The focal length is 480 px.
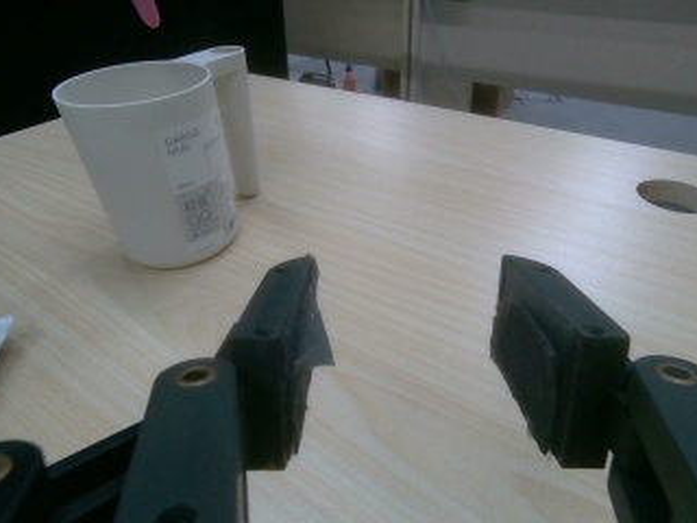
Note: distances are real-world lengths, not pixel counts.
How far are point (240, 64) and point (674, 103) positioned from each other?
1.46m

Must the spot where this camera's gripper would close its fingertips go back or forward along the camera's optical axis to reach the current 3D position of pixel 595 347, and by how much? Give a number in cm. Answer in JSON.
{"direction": "back", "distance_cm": 4.4}

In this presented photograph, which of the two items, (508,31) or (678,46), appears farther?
(508,31)

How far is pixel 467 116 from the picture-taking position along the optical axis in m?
0.46

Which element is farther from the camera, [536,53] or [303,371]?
[536,53]

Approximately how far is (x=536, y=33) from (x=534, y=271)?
5.184 feet

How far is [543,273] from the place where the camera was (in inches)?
3.54

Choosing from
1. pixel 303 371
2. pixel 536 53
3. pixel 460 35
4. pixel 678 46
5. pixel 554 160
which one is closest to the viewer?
pixel 303 371

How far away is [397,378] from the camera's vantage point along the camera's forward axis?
0.673 feet

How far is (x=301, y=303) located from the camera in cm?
8.7

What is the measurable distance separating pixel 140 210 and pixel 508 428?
205mm

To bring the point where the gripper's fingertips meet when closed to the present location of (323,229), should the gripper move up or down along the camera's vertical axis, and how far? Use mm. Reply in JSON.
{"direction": "up", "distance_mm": 27}

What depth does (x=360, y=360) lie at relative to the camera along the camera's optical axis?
0.21m

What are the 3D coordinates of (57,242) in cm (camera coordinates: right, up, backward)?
(-18.3, 1.2, -30.4)

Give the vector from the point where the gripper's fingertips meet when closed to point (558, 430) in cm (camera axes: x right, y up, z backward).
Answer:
(2.1, -2.1, 3.7)

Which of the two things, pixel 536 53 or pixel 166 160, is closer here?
pixel 166 160

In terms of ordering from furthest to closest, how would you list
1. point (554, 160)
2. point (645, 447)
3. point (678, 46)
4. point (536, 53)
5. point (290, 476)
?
point (536, 53)
point (678, 46)
point (554, 160)
point (290, 476)
point (645, 447)

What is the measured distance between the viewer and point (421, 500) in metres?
0.16

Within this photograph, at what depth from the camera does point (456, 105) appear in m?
1.90

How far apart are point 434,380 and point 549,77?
1526mm

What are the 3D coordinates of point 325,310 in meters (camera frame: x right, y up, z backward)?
(-0.011, -0.025, -0.242)

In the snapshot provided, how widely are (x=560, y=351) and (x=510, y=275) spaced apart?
2.4cm

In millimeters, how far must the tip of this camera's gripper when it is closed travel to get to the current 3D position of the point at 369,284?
146

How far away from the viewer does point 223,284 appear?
0.26 meters

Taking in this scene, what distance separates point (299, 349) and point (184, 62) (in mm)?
238

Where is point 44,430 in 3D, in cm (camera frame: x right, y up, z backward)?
(-12.1, -6.8, -19.3)

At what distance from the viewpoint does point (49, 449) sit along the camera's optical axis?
0.609ft
